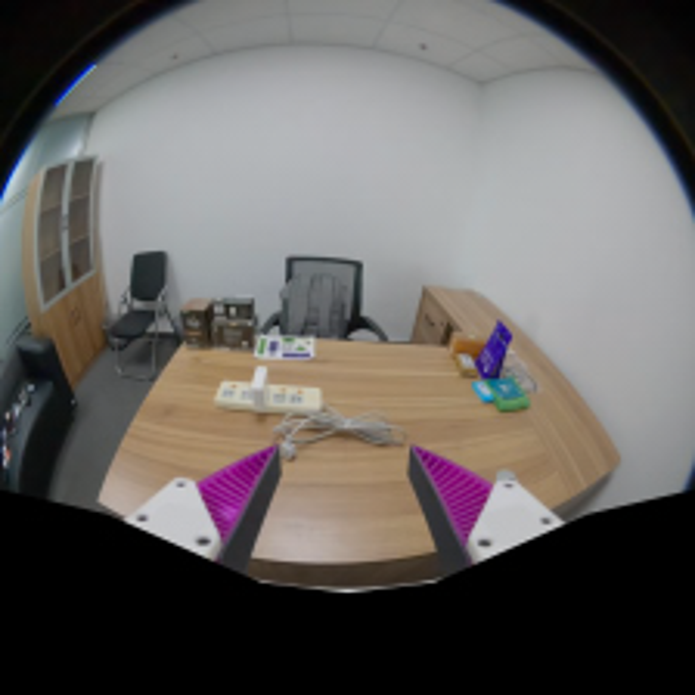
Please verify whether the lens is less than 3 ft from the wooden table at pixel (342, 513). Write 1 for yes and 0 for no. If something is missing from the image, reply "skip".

1

